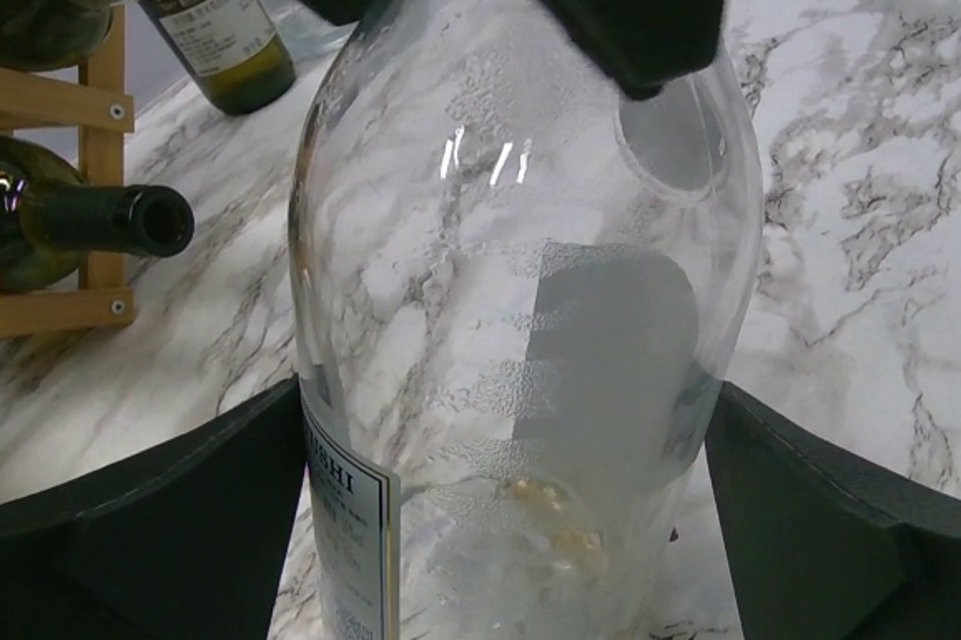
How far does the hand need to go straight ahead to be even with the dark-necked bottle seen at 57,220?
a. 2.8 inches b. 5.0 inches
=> b
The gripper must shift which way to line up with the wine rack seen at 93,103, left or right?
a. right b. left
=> b
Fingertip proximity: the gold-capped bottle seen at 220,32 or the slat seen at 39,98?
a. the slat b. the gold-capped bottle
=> a
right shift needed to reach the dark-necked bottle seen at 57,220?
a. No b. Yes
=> a
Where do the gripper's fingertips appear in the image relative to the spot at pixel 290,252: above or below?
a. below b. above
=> a
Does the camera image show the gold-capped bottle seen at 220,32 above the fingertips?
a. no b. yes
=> b
